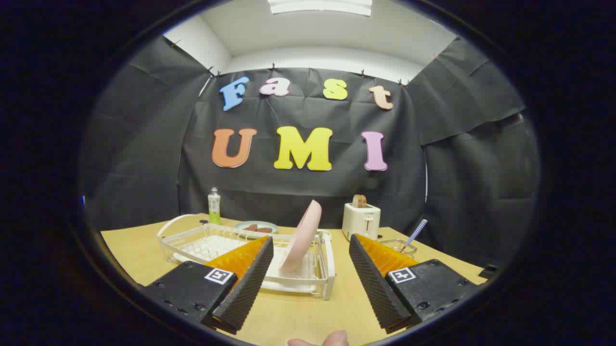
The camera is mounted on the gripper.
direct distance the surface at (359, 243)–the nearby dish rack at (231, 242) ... 47.8 centimeters
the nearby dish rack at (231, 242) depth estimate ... 42.5 centimeters
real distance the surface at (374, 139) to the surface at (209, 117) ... 121.3 centimeters
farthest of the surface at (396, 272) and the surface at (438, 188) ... the surface at (438, 188)
